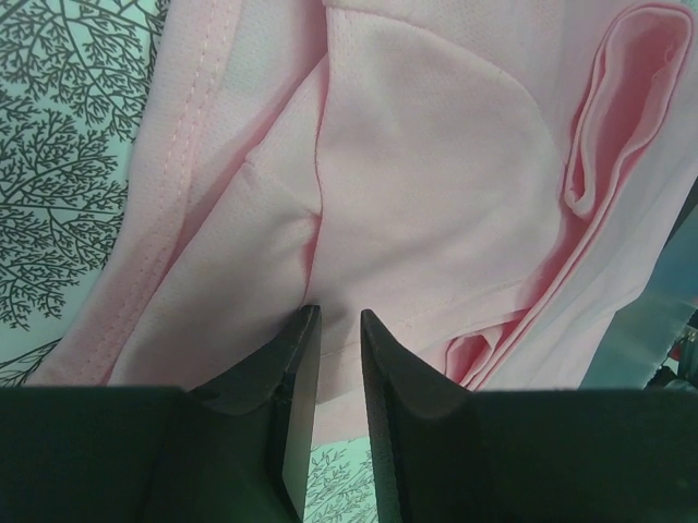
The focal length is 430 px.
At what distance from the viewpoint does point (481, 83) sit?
13.7cm

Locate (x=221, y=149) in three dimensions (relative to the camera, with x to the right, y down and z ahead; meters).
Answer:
(-0.030, -0.029, 0.106)

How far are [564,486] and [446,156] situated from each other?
130 mm

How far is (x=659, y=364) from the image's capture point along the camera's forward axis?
667mm

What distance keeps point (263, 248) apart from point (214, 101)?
4.0 cm

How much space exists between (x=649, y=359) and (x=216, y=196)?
69.6 cm

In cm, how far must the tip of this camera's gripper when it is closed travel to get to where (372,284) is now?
1.8

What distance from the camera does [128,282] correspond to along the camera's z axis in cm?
10.6

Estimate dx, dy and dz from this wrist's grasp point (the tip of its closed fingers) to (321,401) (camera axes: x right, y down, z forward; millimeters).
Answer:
(-7, 39, 29)

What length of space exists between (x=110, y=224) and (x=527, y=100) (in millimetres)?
139

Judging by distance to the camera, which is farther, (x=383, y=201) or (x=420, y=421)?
(x=383, y=201)

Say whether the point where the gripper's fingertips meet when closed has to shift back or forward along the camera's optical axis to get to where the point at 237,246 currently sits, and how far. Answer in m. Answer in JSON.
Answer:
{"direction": "back", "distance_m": 0.034}

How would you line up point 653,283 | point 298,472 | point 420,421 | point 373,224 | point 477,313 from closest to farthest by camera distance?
point 420,421 < point 298,472 < point 373,224 < point 477,313 < point 653,283

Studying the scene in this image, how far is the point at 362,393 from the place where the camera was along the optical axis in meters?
0.193

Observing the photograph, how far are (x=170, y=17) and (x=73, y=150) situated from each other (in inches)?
1.36

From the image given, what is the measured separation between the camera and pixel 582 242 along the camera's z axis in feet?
0.728

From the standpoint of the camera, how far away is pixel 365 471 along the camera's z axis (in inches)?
9.21

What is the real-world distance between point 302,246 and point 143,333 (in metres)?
0.050

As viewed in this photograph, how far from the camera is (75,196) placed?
0.094 metres

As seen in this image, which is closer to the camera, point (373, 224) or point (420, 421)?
point (420, 421)

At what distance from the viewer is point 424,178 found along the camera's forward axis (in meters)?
0.145

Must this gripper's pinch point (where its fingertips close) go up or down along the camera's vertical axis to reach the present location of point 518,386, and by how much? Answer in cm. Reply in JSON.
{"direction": "down", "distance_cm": 6.5}

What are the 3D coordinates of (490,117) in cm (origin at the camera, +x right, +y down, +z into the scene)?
(5.2, -5.1, 14.7)

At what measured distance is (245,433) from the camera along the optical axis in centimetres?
4.4

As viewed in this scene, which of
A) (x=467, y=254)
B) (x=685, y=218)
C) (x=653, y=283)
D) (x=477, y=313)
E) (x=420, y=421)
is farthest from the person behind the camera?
(x=653, y=283)

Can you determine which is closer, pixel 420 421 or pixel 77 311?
pixel 420 421

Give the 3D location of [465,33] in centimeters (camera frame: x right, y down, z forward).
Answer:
(3.8, -7.1, 12.9)
